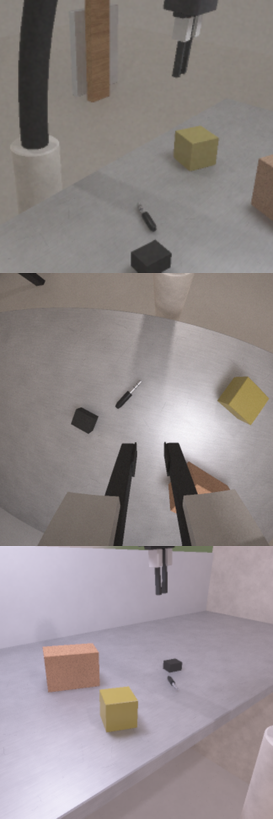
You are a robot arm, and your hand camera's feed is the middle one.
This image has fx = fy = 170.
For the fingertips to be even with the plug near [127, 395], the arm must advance 8.0in.
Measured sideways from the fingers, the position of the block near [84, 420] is 4.7in to the left.
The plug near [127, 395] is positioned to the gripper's left.
